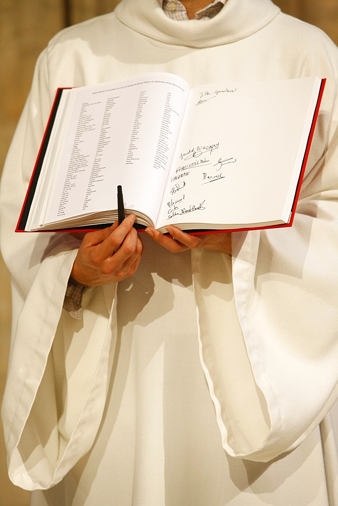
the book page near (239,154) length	0.3 m
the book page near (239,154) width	0.2 m
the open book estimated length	0.4 m
